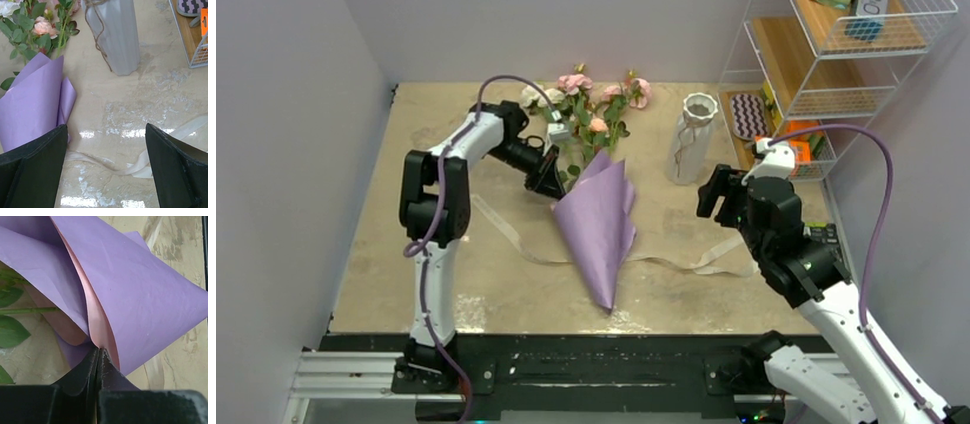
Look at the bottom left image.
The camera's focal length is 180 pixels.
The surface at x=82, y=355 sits 0.18 meters from the camera.
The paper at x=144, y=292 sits 0.15 meters from the camera.
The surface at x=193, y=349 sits 0.32 meters from the camera.
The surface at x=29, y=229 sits 0.15 meters from the camera.
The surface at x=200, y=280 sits 0.36 meters from the camera.
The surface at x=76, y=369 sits 0.10 meters from the camera.
